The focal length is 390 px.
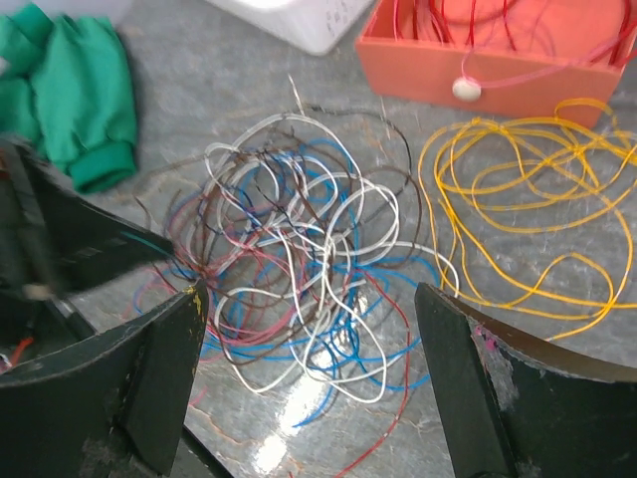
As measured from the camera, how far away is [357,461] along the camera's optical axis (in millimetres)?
273

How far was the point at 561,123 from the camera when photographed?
0.289 metres

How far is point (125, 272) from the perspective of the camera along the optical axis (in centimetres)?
25.4

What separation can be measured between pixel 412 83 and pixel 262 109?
164mm

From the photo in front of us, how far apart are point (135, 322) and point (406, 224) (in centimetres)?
24.4

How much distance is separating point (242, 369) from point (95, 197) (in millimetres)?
290

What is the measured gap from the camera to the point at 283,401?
12.03 inches

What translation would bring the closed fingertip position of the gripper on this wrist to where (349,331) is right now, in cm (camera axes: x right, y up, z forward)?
(2.8, -5.0, 15.3)

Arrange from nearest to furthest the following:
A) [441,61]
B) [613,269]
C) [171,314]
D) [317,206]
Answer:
[171,314] < [613,269] < [441,61] < [317,206]

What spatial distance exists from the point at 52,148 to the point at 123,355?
45.4 cm

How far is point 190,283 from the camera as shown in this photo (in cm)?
37.2

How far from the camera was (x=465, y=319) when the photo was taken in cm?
10.5

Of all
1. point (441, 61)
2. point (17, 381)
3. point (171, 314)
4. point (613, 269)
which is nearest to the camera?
point (17, 381)

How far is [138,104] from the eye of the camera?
1.607 ft

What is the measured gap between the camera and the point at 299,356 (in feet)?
1.018

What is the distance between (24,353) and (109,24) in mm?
436

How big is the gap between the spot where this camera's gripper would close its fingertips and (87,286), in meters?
0.164

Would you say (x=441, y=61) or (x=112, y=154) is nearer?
(x=441, y=61)

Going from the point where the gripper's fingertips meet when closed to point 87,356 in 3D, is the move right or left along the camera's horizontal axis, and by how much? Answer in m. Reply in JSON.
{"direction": "left", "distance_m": 0.047}

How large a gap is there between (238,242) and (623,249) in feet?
0.978

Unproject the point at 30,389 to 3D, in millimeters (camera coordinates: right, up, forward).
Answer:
(-43, -22, 58)

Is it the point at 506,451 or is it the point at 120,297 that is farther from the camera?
the point at 120,297

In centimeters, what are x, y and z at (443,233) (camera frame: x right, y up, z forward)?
(9.8, 0.5, 30.2)

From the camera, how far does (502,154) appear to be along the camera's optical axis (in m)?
0.304

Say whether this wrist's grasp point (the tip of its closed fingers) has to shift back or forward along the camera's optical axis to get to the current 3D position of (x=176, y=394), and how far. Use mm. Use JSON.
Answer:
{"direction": "back", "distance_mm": 34}

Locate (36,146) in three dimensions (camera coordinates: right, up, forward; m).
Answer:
(-0.363, 0.120, 0.498)

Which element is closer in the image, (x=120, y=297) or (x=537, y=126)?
(x=537, y=126)
